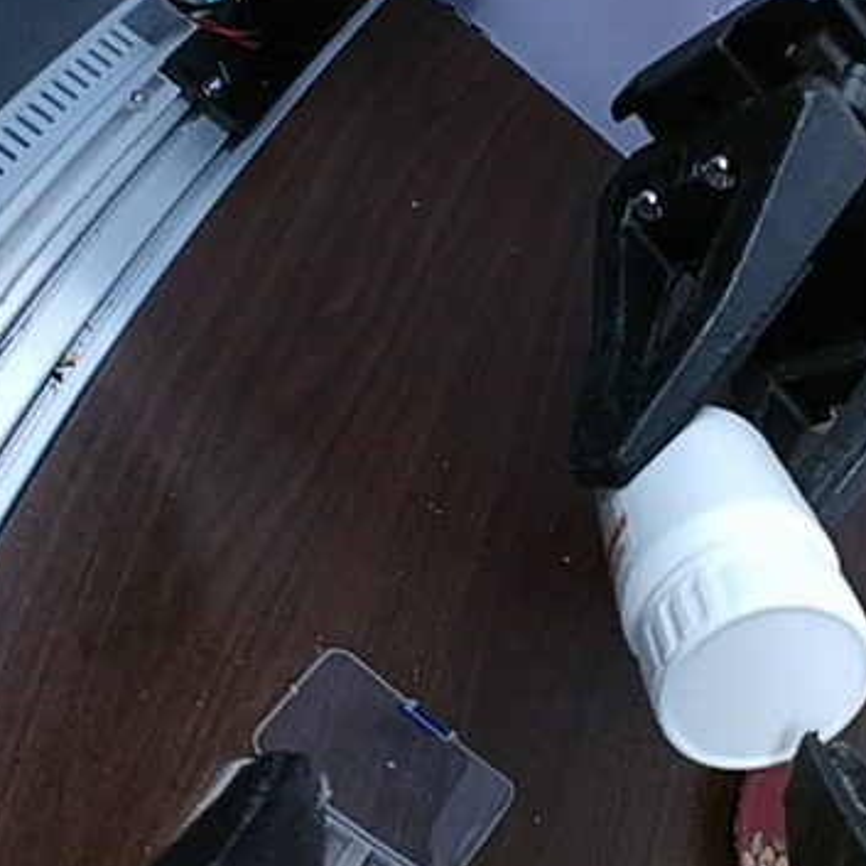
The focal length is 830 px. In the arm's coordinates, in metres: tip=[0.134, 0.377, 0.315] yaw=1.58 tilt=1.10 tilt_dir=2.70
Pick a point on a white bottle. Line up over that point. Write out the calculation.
White bottle: pixel (744, 624)
Spot straight below the gripper: (94, 748)
Offset right in the image: about 0.010 m
Offset up in the image: about 0.020 m
Image right, in the arm's axes = (cos(yaw), sin(yaw)) = (cos(1.58), sin(1.58)) = (-0.009, 1.000)
Image up, in the arm's axes = (-sin(yaw), cos(yaw)) = (-1.000, -0.009)
Move = offset right * image right + offset up * image up = 0.010 * (-0.009, 1.000) + 0.020 * (-1.000, -0.009) = (-0.020, 0.010) m
Goal = tip + move = (0.134, 0.377) + (-0.020, 0.010) = (0.114, 0.387) m
Length of the move = sqrt((-0.020)^2 + 0.010^2) = 0.022 m
Lined up already (within 0.02 m)? 0.022 >= 0.02, so no
